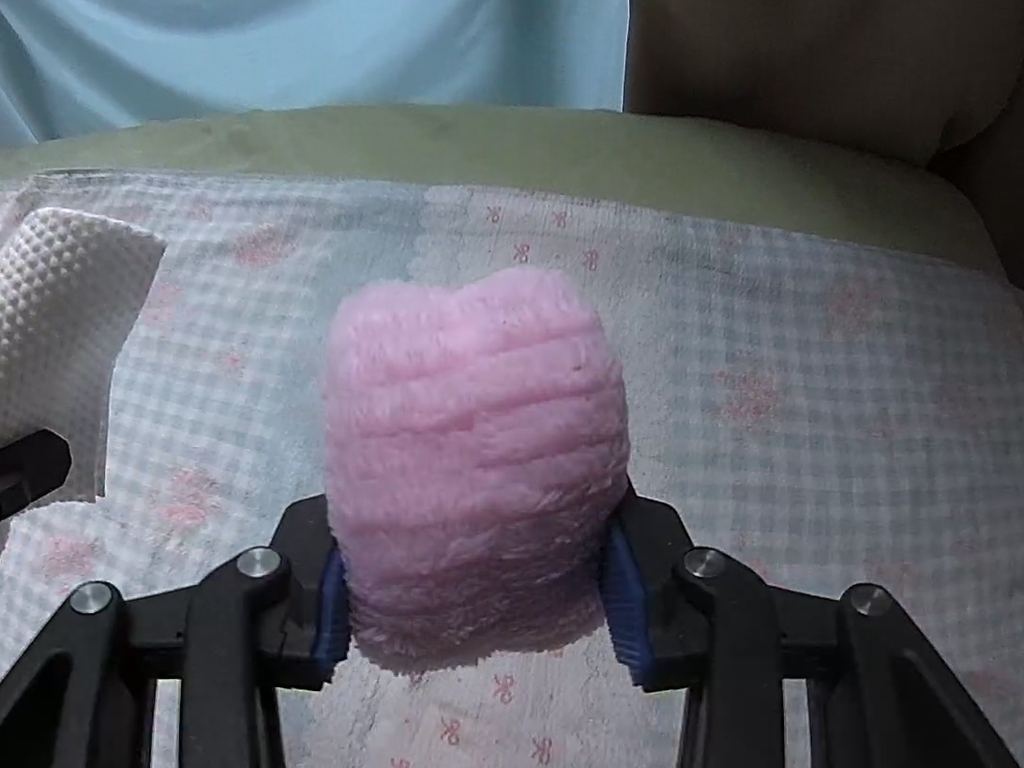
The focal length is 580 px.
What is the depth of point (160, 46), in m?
0.71
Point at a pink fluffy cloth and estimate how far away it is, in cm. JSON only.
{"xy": [476, 405], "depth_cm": 8.9}
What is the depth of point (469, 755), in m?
0.23
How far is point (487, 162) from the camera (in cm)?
45.6
